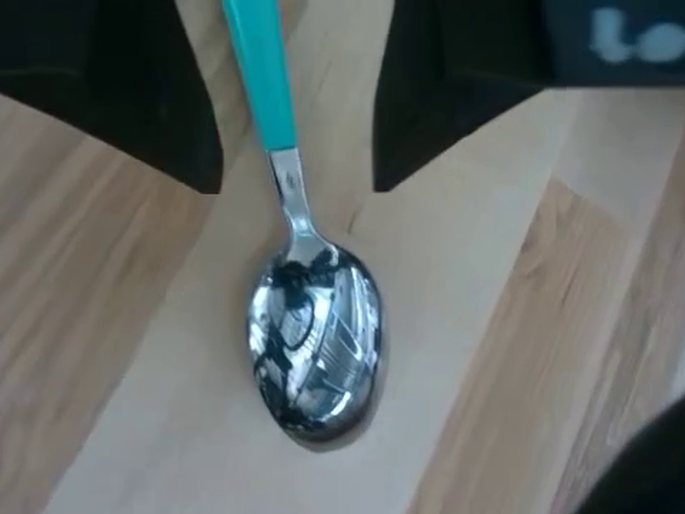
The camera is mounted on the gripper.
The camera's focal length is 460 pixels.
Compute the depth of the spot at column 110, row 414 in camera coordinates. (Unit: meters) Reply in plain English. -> Roughly 0.118 meters from the viewpoint.
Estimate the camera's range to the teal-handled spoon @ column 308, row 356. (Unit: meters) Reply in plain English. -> Close to 0.122 meters.
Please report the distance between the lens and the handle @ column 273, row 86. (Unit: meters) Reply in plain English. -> Close to 0.117 meters.
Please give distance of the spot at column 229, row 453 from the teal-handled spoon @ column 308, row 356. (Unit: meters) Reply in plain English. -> They're about 0.034 meters apart.
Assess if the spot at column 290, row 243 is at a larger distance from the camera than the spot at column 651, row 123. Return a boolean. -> false
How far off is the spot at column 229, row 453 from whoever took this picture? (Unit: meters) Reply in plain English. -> Approximately 0.124 meters.
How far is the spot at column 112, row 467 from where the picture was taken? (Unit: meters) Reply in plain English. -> Roughly 0.117 meters.
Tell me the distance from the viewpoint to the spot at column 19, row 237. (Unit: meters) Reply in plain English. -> Somewhere near 0.118 meters.
